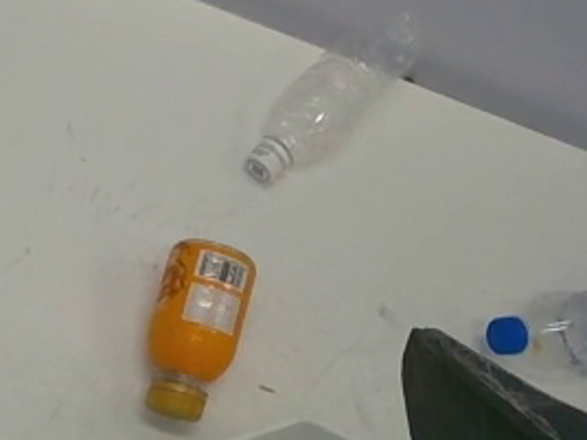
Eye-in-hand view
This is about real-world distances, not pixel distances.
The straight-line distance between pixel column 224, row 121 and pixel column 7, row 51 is 18.9 cm.
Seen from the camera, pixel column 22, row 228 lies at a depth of 61.7 cm.
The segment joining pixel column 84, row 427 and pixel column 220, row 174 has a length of 24.3 cm.
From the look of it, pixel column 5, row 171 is 63.4 cm from the camera.
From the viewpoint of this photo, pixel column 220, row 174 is 71.0 cm away.
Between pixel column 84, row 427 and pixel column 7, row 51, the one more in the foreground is pixel column 84, row 427.
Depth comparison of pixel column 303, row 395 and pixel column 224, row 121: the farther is pixel column 224, row 121.
